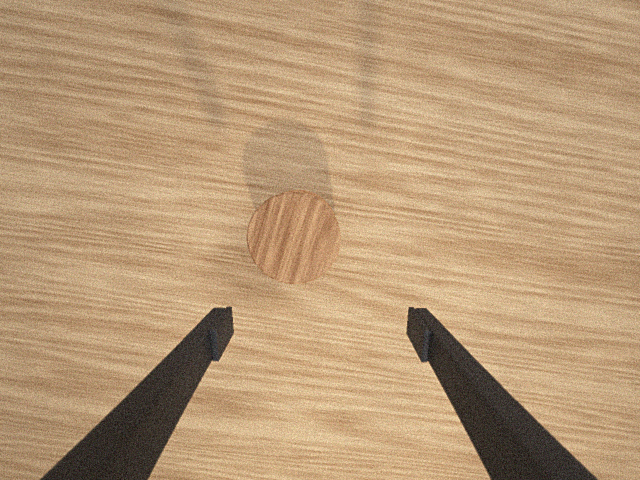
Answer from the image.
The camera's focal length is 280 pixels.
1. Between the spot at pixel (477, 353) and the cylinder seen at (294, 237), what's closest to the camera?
Pretty sure it's the cylinder seen at (294, 237).
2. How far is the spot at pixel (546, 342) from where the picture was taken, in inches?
The spot at pixel (546, 342) sits about 8.7 inches away.
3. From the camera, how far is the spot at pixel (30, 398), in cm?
It's about 23.2 centimeters away.
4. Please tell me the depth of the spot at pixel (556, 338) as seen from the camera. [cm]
I'd estimate 22.0 centimeters.
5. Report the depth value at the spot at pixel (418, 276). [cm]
I'd say 20.9 centimeters.
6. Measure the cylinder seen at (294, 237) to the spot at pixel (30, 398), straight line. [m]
It's about 0.275 meters.
